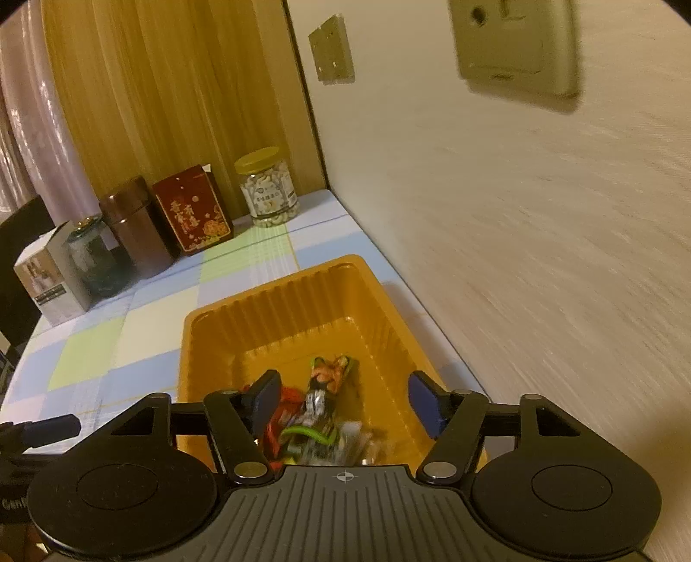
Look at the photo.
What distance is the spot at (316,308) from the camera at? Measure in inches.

Maybe 14.4 inches.

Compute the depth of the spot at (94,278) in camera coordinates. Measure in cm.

52.5 centimetres from the camera.

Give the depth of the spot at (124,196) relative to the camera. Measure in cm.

Estimated at 48.2 centimetres.

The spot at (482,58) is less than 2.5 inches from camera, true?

nope

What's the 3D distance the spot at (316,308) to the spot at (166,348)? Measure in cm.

It's about 23.3 centimetres.

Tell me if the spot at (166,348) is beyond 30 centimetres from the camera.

yep

